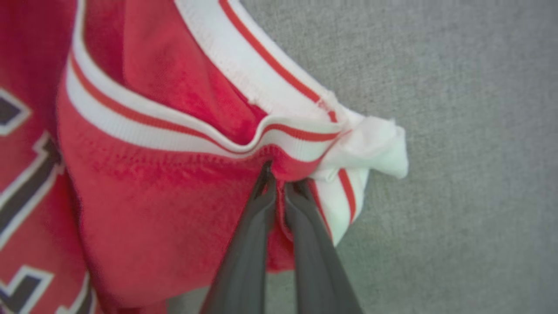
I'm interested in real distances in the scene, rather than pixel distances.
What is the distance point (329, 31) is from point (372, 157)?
54mm

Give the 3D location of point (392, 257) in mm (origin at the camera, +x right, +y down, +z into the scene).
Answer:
(56, 51, 103)

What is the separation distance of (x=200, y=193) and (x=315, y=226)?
50 millimetres

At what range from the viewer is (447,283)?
108 mm

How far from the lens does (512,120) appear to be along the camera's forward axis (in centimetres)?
9.9

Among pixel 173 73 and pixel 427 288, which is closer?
pixel 173 73

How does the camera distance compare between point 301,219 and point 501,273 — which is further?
point 501,273

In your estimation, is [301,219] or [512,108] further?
[512,108]

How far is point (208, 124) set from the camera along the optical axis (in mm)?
82

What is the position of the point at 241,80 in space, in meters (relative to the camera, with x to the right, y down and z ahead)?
(-0.015, -0.030, 0.086)

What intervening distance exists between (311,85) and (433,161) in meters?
0.067

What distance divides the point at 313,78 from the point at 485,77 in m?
0.083

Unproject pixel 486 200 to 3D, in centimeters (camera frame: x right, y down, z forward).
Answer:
(10.6, 2.3, 10.3)

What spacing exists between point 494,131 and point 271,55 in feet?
0.369

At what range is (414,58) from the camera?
89 mm

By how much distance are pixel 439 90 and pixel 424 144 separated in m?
0.025

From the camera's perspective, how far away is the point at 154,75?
82 millimetres

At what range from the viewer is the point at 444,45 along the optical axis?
0.090 metres

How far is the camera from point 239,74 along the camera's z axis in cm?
8.6

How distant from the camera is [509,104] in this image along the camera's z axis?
0.320 feet

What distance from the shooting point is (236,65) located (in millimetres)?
86
